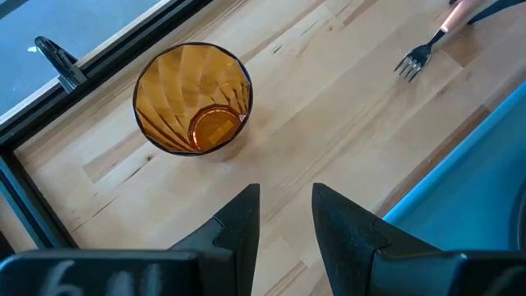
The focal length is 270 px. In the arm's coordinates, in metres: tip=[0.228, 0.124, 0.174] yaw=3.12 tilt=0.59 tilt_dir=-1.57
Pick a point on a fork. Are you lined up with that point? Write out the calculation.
Fork: at (413, 62)
Where the gripper would land: (278, 209)
Gap right in the image ≈ 0.168 m
Gap up in the image ≈ 0.173 m
Image right, in the arm's axes = (cos(yaw), sin(yaw)) = (cos(3.12), sin(3.12)) = (-1.000, 0.022)
Image up, in the arm's axes = (-sin(yaw), cos(yaw)) = (-0.022, -1.000)
Move = gap right × image right + gap up × image up = 0.168 × (-1.000, 0.022) + 0.173 × (-0.022, -1.000) = (-0.172, -0.169) m
New position = tip + move = (0.228, 0.124) + (-0.172, -0.169) = (0.056, -0.045) m
Distance to move = √((-0.172)² + (-0.169)²) = 0.241 m
Lined up (within 0.02 m)? 0.241 ≥ 0.02, so no
